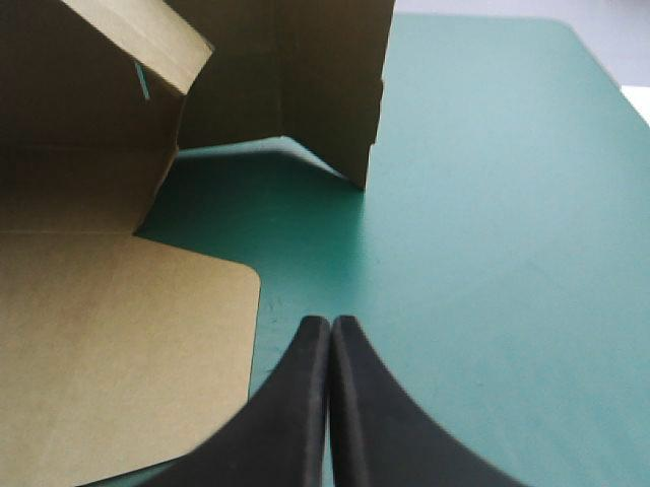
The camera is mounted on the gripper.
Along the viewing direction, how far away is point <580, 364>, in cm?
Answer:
Estimated at 30.4 cm.
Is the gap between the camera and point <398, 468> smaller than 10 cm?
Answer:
yes
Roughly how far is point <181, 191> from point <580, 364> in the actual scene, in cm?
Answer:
It's about 30.2 cm.
